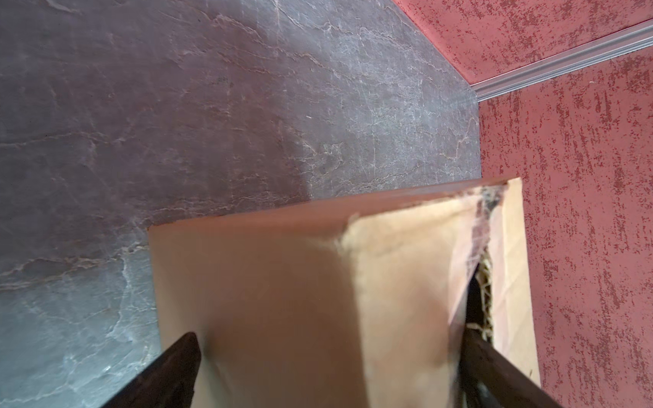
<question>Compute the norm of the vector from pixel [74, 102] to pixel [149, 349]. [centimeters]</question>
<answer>14 cm</answer>
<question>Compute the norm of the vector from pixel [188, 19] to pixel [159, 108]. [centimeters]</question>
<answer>7 cm</answer>
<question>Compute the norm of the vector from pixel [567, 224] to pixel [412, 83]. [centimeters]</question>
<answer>45 cm</answer>
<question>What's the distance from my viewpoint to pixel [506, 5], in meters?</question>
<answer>0.41 m</answer>
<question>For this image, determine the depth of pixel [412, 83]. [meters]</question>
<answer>0.40 m</answer>
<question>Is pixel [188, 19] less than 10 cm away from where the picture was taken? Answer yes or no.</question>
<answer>no</answer>
